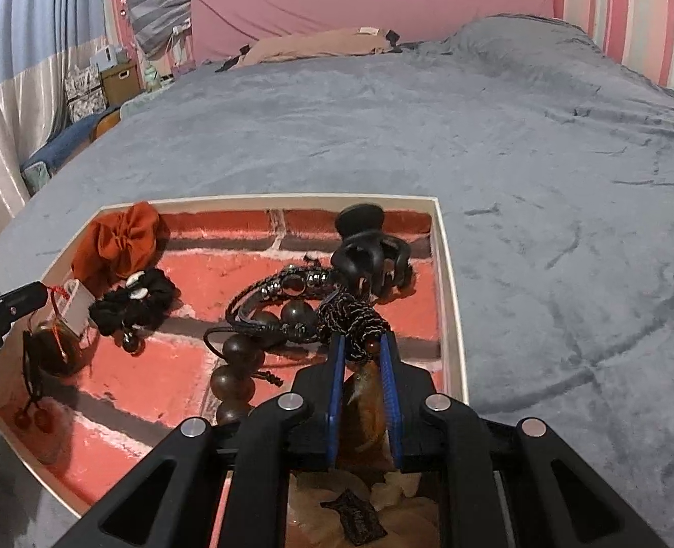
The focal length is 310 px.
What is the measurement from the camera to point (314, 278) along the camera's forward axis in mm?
187

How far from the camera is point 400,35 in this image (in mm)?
1195

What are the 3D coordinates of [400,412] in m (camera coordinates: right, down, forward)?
(0.016, 0.036, 0.074)

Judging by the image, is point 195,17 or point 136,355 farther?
point 195,17

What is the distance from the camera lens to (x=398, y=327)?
0.17 m

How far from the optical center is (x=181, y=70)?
4.640 ft

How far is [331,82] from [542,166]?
51.2cm

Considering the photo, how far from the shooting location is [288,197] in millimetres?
229

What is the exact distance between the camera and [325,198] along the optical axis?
0.732 feet

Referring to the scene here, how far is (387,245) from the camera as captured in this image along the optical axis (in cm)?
18.0

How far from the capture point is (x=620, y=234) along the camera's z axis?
20.6 centimetres

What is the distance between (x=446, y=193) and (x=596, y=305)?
0.17 meters

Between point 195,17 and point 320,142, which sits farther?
point 195,17

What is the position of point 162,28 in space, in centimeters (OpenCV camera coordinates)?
(-105.5, -139.8, 119.5)

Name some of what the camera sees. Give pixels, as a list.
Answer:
- black braided bracelet [352, 315]
- cream bead bracelet [359, 547]

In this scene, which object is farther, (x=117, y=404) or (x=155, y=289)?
(x=155, y=289)

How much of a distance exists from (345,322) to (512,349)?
0.10 metres

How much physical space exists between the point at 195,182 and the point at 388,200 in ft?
0.80
